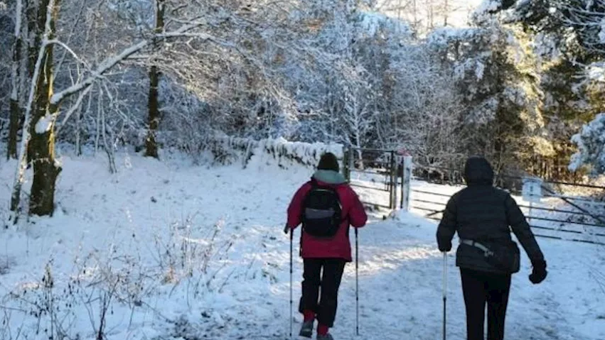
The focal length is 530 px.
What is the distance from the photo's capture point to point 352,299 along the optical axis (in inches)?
278

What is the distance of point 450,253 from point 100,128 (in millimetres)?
18008

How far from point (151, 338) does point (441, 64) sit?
24.4 m

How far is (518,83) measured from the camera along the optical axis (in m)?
24.0

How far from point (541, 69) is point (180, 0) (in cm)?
1649

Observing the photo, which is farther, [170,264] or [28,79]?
[28,79]

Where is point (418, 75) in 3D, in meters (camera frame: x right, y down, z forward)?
(5.73, -4.67, 26.15)

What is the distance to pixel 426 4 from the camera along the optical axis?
135 feet

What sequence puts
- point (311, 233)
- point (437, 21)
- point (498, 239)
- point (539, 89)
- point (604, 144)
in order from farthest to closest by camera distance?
point (437, 21)
point (539, 89)
point (604, 144)
point (311, 233)
point (498, 239)

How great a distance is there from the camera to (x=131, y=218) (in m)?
14.5

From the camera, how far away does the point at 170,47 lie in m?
14.3

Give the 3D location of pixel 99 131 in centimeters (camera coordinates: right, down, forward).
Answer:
(-834, -158, 2185)

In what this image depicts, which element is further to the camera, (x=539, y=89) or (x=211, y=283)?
(x=539, y=89)

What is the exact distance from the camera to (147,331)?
5.17 metres

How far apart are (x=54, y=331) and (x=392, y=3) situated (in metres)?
31.2

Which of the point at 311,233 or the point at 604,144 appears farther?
the point at 604,144

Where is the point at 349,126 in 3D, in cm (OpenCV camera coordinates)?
(237, -218, 2664)

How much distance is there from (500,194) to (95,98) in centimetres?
2181

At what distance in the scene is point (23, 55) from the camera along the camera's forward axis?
18306mm

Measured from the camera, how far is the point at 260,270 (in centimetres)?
814

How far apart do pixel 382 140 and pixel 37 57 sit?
57.1 feet

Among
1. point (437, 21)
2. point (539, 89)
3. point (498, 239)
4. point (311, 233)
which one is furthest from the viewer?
point (437, 21)

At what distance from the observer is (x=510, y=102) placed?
2421cm
